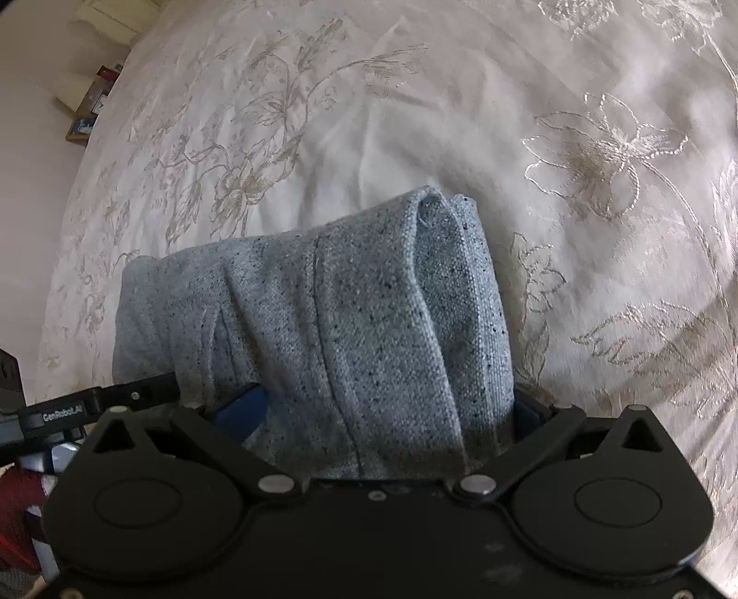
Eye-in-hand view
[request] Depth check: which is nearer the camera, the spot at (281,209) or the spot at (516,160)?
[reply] The spot at (516,160)
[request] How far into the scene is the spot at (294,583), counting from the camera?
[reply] 3.6 cm
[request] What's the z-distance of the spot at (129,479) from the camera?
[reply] 4.9 cm
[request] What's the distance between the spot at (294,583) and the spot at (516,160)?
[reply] 16.5 cm
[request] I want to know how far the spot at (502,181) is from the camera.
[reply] 14.1 cm
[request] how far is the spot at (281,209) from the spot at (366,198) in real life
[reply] 5.9 cm
